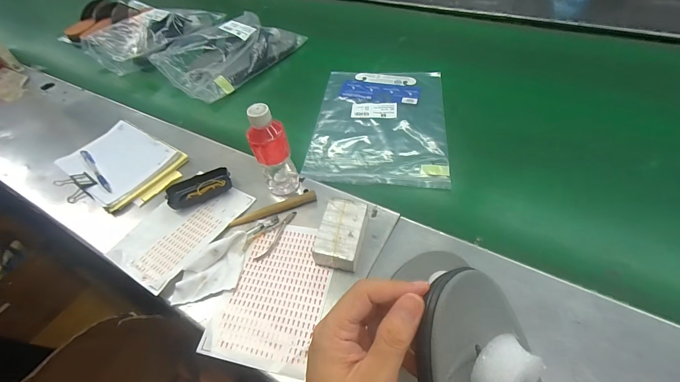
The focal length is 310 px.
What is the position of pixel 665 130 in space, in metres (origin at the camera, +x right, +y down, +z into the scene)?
(0.648, -0.121, 0.625)

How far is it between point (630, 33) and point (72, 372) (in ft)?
5.392

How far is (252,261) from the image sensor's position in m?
0.483

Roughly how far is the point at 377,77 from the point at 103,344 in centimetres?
96.9

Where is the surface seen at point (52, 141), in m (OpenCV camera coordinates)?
(-0.811, -0.140, 0.885)

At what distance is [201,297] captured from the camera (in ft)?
1.466

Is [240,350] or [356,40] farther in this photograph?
[356,40]

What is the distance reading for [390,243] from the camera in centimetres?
48.5

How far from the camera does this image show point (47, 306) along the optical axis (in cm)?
123.5

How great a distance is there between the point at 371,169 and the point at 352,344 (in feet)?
1.414

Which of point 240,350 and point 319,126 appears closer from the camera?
point 240,350

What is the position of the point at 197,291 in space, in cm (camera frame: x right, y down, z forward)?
(-20.7, 14.5, 45.4)

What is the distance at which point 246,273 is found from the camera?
18.55 inches

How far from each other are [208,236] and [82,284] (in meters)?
1.271

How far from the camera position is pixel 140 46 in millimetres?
961

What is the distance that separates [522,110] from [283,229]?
598 mm

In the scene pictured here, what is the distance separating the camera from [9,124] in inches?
36.06

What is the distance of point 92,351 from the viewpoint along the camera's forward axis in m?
0.772

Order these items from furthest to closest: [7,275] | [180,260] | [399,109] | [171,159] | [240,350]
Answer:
[7,275], [399,109], [171,159], [180,260], [240,350]

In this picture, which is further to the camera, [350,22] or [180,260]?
[350,22]

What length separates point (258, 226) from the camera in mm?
523

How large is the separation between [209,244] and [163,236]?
10.5 centimetres

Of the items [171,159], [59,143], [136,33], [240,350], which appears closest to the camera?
[240,350]
